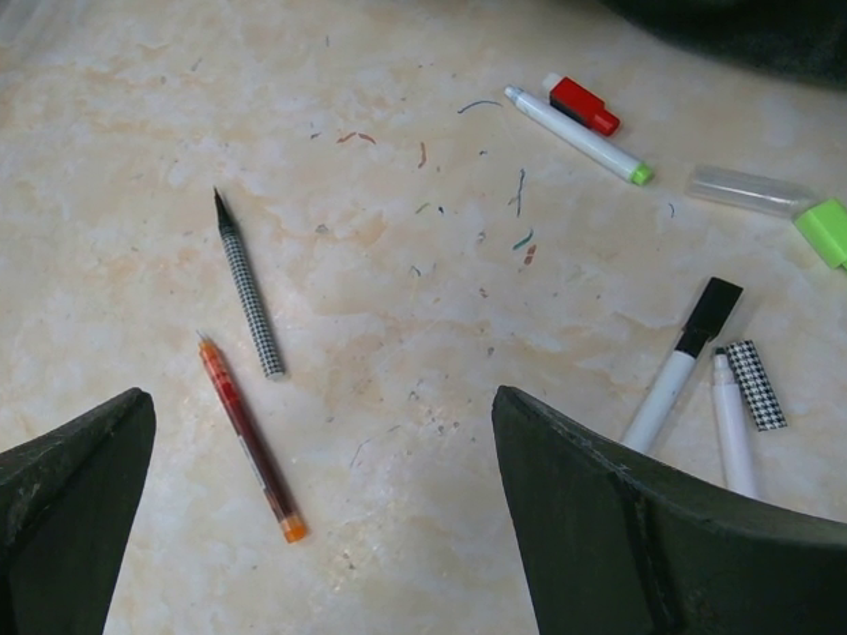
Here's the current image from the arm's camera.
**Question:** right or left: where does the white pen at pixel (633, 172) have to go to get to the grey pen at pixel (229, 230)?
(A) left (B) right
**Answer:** (A) left

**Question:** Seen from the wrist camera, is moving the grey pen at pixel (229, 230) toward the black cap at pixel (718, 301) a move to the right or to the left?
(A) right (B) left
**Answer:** (A) right

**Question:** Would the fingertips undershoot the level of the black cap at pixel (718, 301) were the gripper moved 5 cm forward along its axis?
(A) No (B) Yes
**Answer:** (B) Yes

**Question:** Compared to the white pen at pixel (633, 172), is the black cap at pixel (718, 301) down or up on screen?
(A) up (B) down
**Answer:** (B) down

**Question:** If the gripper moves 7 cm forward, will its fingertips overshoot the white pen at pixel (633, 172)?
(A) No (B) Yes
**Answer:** (A) No

